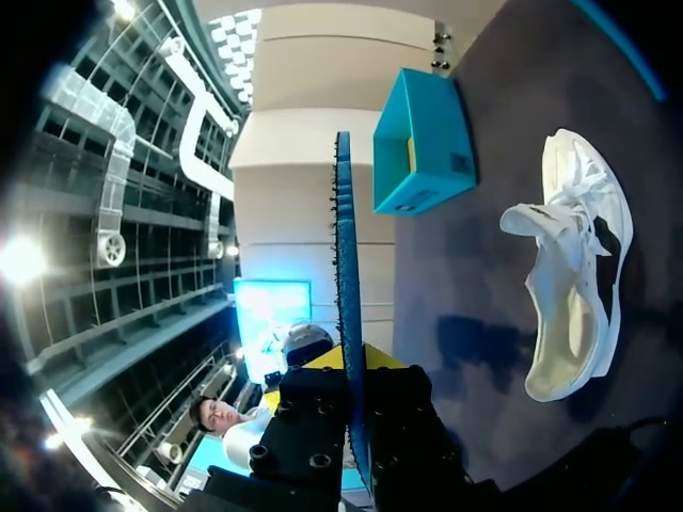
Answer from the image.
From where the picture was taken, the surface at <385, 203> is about 592mm away.
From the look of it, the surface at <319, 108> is 1777mm from the camera.
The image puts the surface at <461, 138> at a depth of 380mm.
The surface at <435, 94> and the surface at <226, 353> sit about 8396mm from each other.
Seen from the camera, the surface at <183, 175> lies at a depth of 4092mm.
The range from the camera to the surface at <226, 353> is 6405mm.
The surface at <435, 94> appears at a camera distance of 376mm.
